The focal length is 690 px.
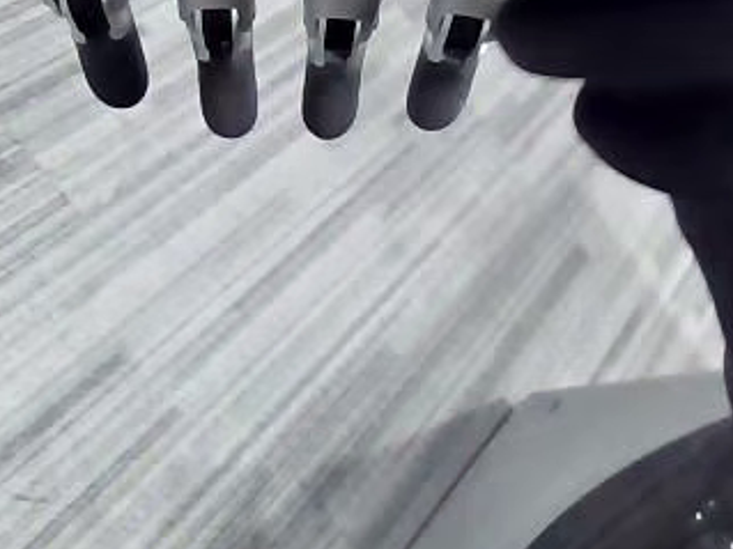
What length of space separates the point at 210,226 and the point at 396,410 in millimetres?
266

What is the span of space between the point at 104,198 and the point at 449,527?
45.3 cm

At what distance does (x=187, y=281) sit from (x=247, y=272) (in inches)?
2.33

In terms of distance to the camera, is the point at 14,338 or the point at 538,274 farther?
the point at 538,274

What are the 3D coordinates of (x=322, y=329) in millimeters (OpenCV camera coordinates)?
(-45, 55, 701)

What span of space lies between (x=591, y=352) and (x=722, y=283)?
835mm

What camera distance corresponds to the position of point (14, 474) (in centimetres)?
54.6

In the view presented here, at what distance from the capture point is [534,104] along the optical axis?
93.8 centimetres

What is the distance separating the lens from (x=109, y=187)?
2.049 ft

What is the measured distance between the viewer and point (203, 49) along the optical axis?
154 millimetres

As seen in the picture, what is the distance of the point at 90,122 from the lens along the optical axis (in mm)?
629

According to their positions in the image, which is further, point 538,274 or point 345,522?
point 538,274

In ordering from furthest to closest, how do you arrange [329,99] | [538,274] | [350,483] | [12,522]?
[538,274] > [350,483] > [12,522] > [329,99]

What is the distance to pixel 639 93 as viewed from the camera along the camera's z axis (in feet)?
0.22

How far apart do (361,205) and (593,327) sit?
1.173ft

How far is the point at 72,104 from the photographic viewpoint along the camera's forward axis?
24.56 inches

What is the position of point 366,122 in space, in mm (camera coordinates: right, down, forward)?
(-1, -174, 785)

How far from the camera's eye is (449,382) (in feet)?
2.51

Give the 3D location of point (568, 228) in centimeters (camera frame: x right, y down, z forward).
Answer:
(26.7, -6.1, 91.5)

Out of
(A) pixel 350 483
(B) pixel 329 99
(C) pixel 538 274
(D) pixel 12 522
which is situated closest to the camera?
(B) pixel 329 99

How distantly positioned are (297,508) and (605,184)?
616 mm

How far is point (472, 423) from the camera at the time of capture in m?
0.77
